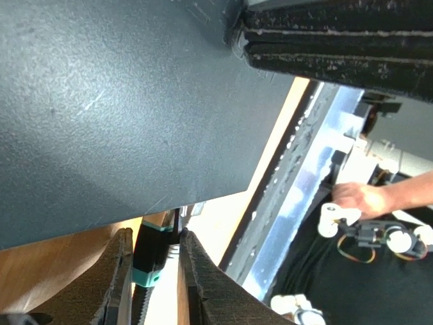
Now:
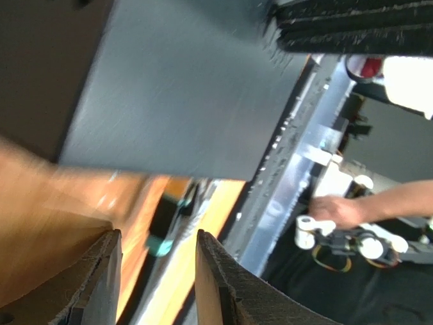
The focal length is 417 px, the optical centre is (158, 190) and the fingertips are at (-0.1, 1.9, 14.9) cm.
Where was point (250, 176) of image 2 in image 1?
[262, 177]
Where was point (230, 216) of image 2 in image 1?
[245, 216]
